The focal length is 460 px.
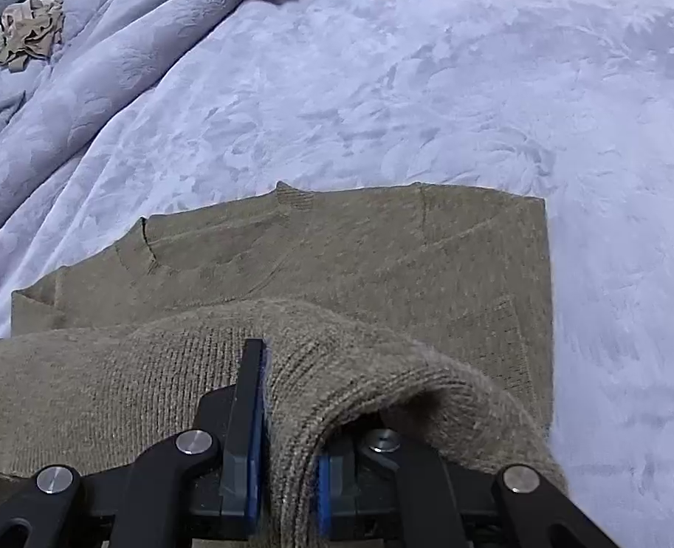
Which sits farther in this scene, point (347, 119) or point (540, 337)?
point (347, 119)

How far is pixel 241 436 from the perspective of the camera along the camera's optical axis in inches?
3.33

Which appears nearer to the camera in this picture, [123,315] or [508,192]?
[508,192]

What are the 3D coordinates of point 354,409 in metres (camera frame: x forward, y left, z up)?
(0.091, -0.004, -0.028)

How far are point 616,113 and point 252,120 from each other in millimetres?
304

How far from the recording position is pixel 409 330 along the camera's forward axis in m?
0.243

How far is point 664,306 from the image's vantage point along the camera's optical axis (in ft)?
0.661

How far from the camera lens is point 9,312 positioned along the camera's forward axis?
387mm

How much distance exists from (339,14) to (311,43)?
0.056m

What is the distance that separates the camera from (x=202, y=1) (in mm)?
531

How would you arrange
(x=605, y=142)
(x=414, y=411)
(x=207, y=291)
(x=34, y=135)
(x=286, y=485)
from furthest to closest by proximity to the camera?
(x=34, y=135) > (x=207, y=291) > (x=605, y=142) > (x=414, y=411) > (x=286, y=485)

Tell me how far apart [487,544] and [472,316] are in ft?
0.559

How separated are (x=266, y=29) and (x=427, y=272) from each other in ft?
1.299

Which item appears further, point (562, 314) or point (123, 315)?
point (123, 315)

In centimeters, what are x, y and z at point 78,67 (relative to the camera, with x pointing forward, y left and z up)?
(49.7, 34.6, 27.9)

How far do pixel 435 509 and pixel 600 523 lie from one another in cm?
16.2

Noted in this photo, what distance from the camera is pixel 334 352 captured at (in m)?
0.111

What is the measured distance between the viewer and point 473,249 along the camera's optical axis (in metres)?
0.251

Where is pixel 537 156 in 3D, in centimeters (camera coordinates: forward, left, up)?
(27.4, -13.5, 7.5)

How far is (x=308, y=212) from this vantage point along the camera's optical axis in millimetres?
317

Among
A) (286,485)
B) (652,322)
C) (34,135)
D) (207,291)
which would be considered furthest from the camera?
(34,135)

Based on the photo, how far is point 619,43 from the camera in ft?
0.928

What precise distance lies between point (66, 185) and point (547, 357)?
53.4 centimetres
